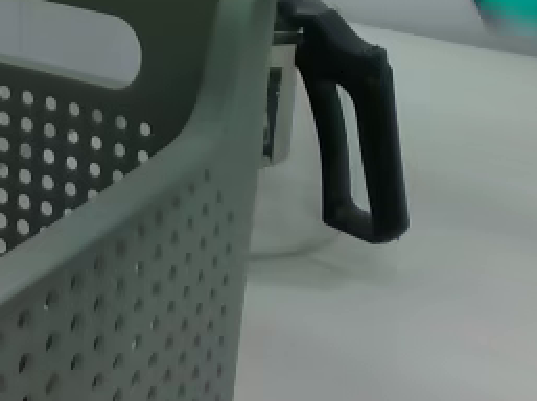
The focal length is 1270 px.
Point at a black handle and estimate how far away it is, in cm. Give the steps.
Position in the image: (333, 61)
Edge pixels: (328, 8), (378, 241)
Size in the image = √((378 − 328)² + (241 − 8)²) = 238 px
Actual size ≈ 10.9 cm
Distance = focal length × actual size / size in the image = 1270 × 10.9 / 238 = 58.2 cm
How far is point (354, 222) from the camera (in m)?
0.588
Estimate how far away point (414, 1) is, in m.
0.989
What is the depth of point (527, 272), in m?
0.610
